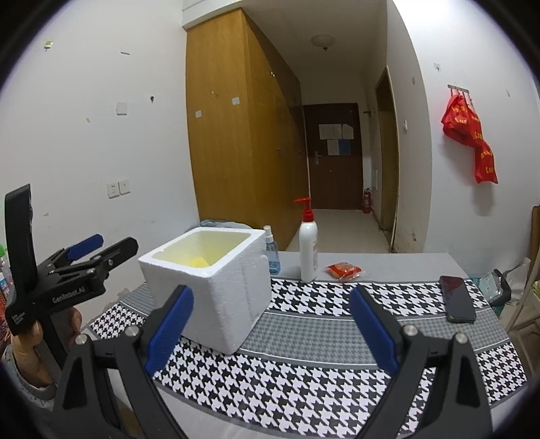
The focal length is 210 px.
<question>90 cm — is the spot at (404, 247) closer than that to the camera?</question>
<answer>No</answer>
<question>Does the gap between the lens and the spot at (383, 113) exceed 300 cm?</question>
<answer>No</answer>
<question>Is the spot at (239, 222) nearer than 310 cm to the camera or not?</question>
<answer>Yes</answer>
